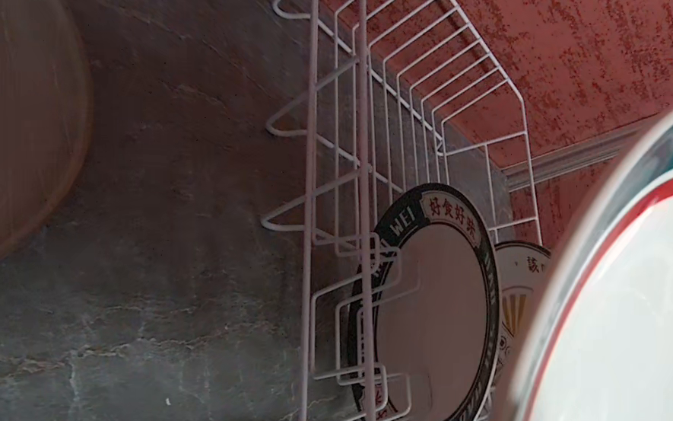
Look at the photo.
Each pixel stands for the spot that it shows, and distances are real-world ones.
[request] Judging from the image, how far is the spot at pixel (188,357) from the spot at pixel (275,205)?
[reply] Between the spot at pixel (188,357) and the spot at pixel (275,205), the distance is 0.127 m.
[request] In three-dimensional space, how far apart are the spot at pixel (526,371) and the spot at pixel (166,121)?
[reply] The estimated distance from the spot at pixel (166,121) to the spot at pixel (526,371) is 0.319 m.
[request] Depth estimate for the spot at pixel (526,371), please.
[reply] The range from the camera to the spot at pixel (526,371) is 0.080 m.
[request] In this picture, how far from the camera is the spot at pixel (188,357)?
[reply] The distance from the camera to the spot at pixel (188,357) is 0.325 m.
